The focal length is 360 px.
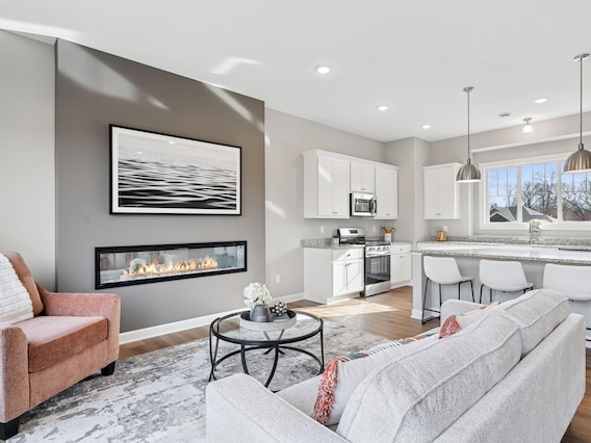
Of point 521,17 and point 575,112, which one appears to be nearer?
point 521,17

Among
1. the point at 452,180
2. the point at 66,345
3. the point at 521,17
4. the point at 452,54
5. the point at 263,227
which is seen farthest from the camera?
the point at 452,180

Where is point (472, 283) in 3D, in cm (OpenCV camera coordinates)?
(204, 71, 409)

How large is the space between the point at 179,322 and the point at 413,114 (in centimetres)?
436

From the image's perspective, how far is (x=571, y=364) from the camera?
5.72ft

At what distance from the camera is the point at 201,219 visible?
4208 millimetres

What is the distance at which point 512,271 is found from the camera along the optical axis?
342 cm

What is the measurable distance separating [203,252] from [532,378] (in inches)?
140

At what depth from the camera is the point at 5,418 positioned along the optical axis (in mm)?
2014

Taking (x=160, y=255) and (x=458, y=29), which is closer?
(x=458, y=29)

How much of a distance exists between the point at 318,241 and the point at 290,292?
0.97 m

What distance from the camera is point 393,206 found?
22.8ft

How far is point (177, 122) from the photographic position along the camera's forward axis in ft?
13.1

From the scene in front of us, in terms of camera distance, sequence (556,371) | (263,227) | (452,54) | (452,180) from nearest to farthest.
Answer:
(556,371) < (452,54) < (263,227) < (452,180)

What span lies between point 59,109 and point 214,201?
1725 mm

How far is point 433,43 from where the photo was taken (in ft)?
10.7

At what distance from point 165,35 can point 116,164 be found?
130cm

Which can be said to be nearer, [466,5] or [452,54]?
[466,5]

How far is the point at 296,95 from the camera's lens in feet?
15.1

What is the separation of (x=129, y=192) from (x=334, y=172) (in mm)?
3122

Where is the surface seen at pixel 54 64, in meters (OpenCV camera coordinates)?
(-2.24, -1.46, 3.38)

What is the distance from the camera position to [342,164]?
5849 millimetres

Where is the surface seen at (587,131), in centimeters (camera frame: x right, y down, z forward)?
(426, -131, 518)
